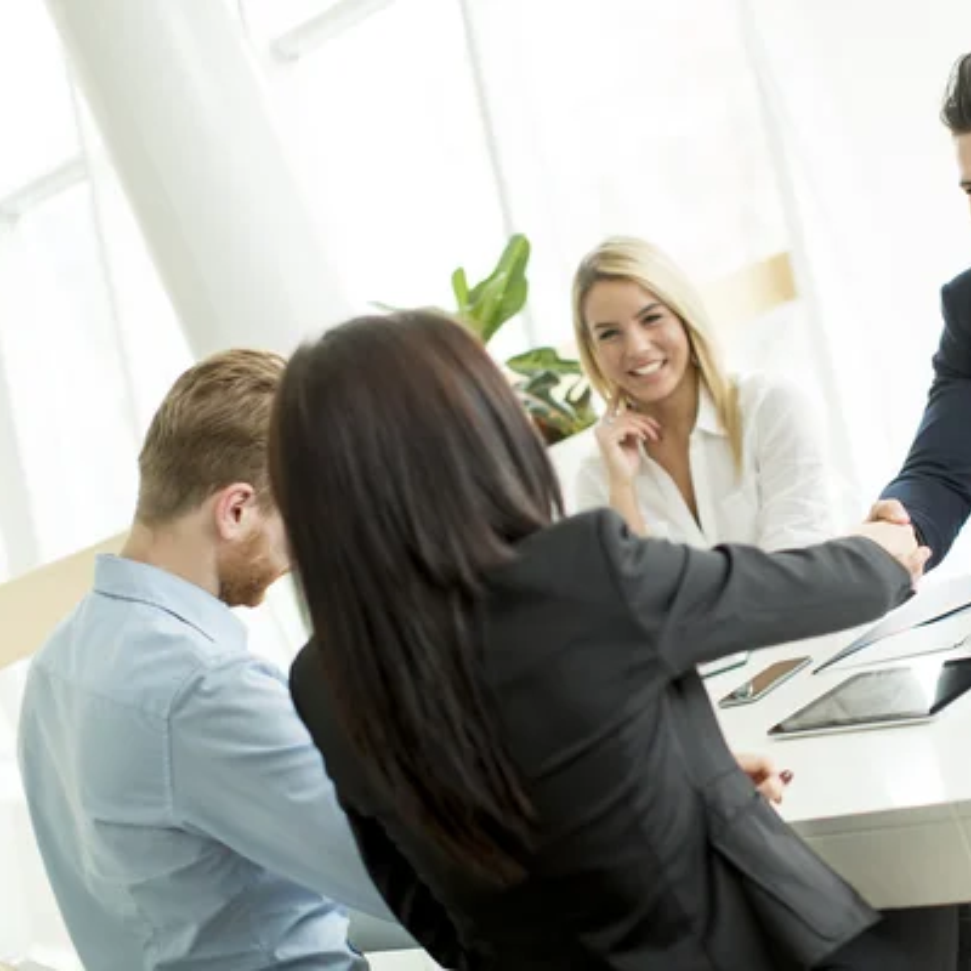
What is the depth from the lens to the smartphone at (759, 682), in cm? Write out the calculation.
Edges: (723, 708), (803, 656)
Real size across the view ~ 11.1 cm
Apparent size = sqrt((803 - 723)**2 + (708 - 656)**2) = 95 px
Focal length ~ 1460 px
Depth = focal length * real size / apparent size = 1460 * 11.1 / 95 = 170.6 cm
